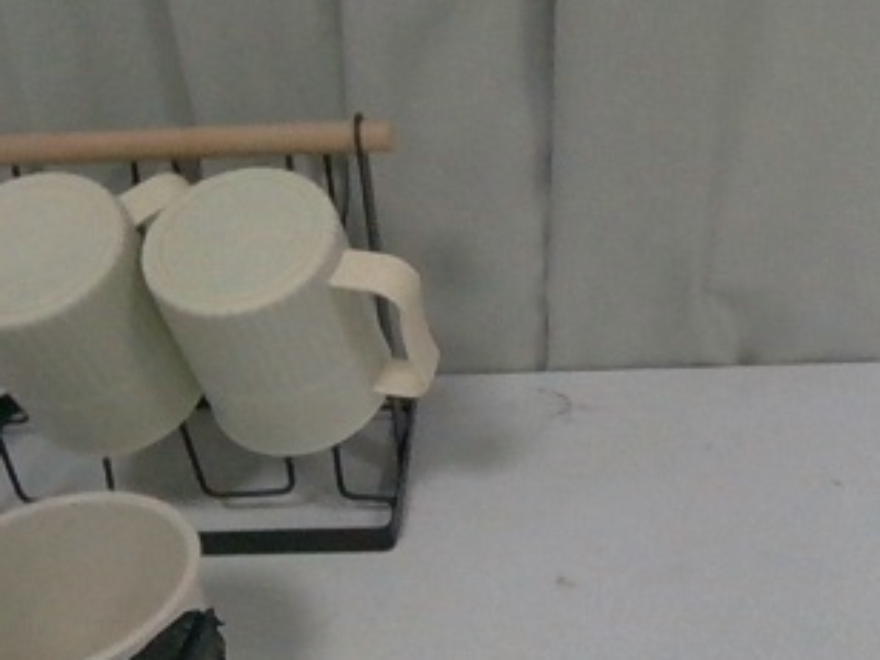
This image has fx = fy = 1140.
Q: Tell me the width of the cup at 264,290 in the real world.
(A) 86 millimetres
(B) 19 millimetres
(C) 41 millimetres
(D) 183 millimetres
A: A
Q: Tell me the distance from the camera to the cup at 264,290.
(A) 241 millimetres
(B) 411 millimetres
A: B
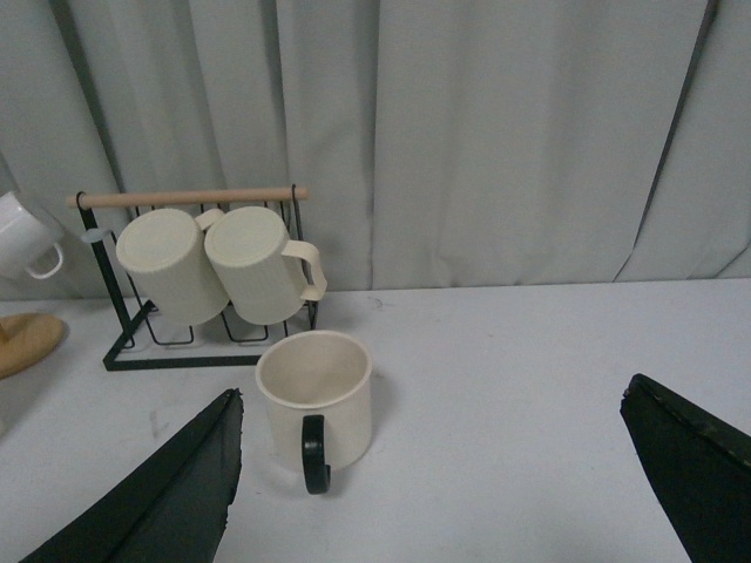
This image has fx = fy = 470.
Q: Tell me the distance from the camera to the cup at 313,374.
(A) 437 millimetres
(B) 652 millimetres
A: A
